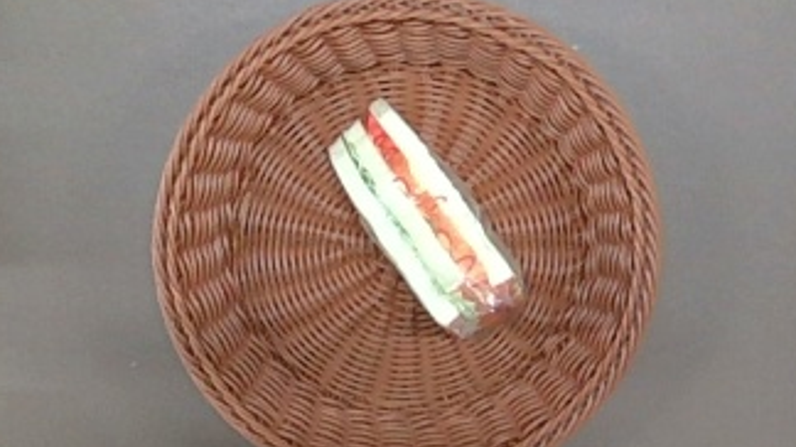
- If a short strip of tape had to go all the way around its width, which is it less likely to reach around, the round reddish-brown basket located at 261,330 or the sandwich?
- the round reddish-brown basket
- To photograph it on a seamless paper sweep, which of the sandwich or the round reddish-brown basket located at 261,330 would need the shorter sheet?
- the sandwich
